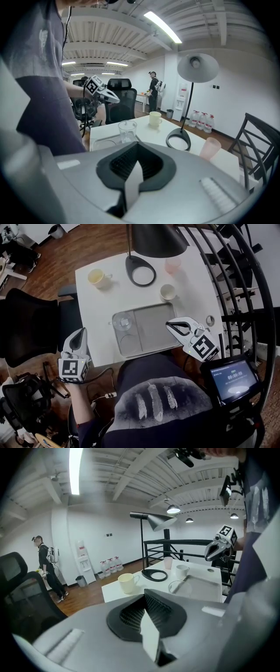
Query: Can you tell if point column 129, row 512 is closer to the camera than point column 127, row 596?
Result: No.
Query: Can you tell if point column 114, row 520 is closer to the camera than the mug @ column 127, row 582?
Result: No.
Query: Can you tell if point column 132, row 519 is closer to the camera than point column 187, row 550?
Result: Yes.
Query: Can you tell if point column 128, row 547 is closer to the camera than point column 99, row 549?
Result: No.
